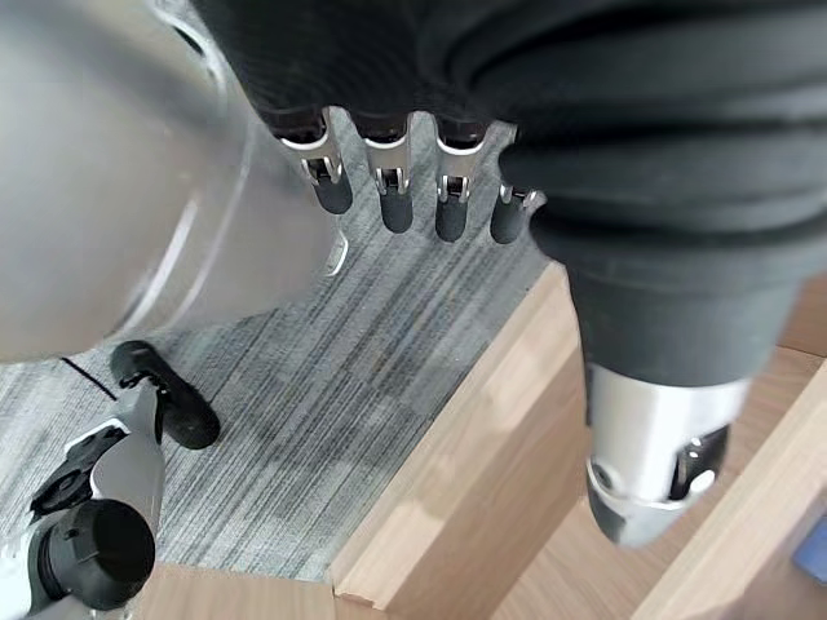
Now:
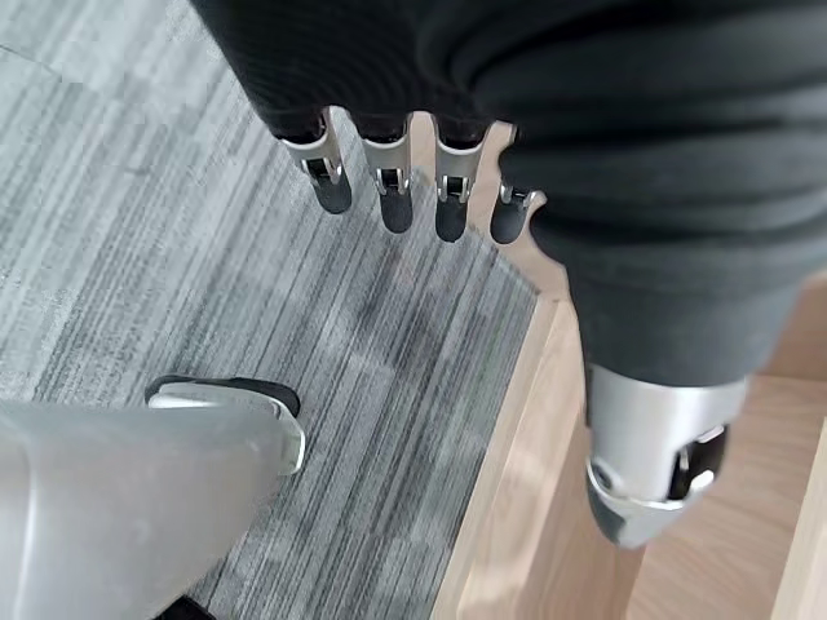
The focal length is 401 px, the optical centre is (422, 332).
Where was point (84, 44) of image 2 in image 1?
out of view
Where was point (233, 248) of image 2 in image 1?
hidden
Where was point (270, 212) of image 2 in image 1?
hidden
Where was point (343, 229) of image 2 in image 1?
hidden
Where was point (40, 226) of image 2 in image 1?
out of view
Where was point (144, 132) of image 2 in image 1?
out of view
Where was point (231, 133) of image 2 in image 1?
out of view
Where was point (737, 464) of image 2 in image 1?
hidden
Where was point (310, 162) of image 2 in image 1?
on the gripper
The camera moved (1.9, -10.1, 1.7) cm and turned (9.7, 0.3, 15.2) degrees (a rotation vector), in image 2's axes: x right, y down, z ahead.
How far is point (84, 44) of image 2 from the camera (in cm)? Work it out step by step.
Match in image 1: out of view, so can't triangulate
Estimated depth ~ 48.1 cm
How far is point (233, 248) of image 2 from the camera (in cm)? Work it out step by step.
Match in image 1: hidden, so can't triangulate
Estimated depth ~ 54.4 cm
